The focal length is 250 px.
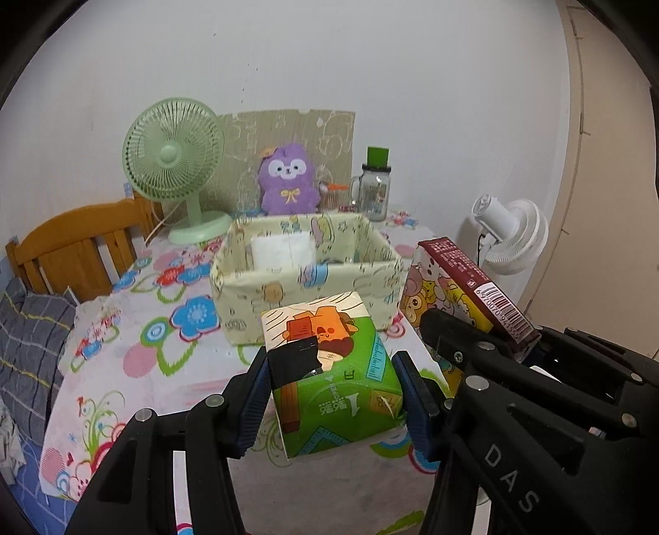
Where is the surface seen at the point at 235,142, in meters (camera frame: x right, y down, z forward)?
(-0.256, -0.385, 0.560)

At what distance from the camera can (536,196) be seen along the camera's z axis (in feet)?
2.79

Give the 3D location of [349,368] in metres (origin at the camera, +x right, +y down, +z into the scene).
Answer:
(0.007, 0.033, 0.100)

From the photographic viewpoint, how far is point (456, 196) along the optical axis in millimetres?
786

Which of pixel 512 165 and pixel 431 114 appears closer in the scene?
pixel 431 114

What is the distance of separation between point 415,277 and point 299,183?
50.3cm

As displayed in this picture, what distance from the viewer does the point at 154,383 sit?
0.22 m

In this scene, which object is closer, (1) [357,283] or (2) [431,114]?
(1) [357,283]

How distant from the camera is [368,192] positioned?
1.930ft

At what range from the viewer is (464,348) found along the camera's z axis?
0.287 feet

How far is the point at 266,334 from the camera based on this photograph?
4.35 inches

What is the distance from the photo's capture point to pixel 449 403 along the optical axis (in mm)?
70

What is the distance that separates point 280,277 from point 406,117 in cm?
67.4

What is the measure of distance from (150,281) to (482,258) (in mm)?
941

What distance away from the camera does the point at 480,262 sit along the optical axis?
2.535 feet

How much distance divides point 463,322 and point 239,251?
309mm

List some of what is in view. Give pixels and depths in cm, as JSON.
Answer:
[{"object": "white soft pack", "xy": [282, 249], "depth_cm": 34.9}, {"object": "purple plush toy", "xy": [288, 181], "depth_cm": 54.9}, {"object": "green tissue pack", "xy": [335, 366], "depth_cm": 10.0}, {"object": "floral tablecloth", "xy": [164, 329], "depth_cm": 29.1}, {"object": "cardboard sheet", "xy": [288, 136], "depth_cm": 58.4}, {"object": "green lid", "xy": [377, 157], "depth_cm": 53.8}]

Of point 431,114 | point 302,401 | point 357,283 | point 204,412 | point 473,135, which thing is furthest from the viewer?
point 473,135
